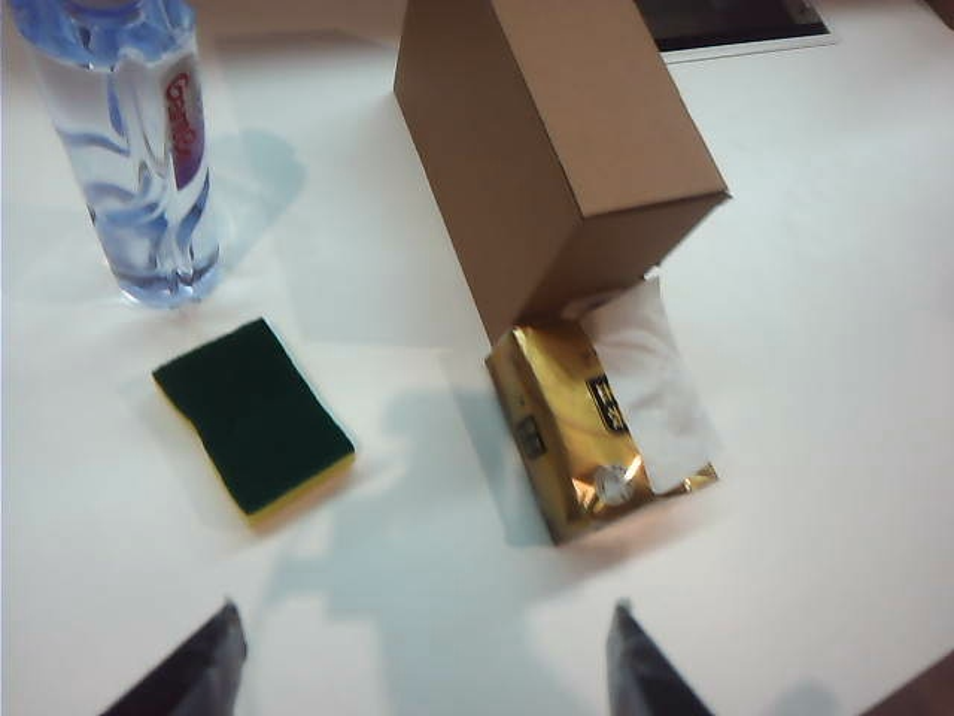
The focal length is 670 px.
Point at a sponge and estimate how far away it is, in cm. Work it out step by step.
Location: (266, 431)
Edge pixels: (208, 344), (303, 486)
Apparent size = √((303 − 208)² + (486 − 344)²) = 171 px
Actual size ≈ 10.0 cm
Depth = focal length × actual size ÷ apparent size = 670 × 10.0 ÷ 171 = 39.2 cm
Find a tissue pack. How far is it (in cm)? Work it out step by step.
Location: (582, 455)
Edge pixels: (561, 321), (635, 510)
Apparent size = √((635 − 561)² + (510 − 321)²) = 203 px
Actual size ≈ 12.5 cm
Depth = focal length × actual size ÷ apparent size = 670 × 12.5 ÷ 203 = 41.3 cm
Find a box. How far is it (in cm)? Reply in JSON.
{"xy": [571, 170], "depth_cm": 33.1}
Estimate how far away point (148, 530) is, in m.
0.377
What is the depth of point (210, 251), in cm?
40.6
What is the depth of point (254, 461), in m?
0.379
